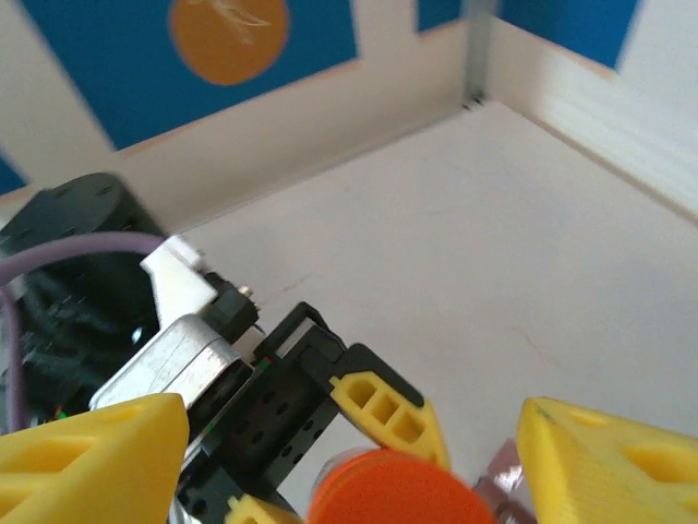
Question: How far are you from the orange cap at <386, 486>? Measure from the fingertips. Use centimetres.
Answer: The gap between the jaw tips and the orange cap at <386, 486> is about 2.5 cm.

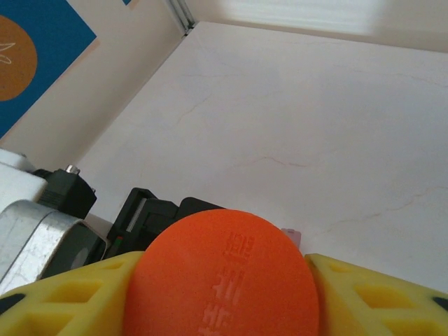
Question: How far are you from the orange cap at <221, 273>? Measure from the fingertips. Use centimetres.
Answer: The gap between the jaw tips and the orange cap at <221, 273> is about 2.0 cm.

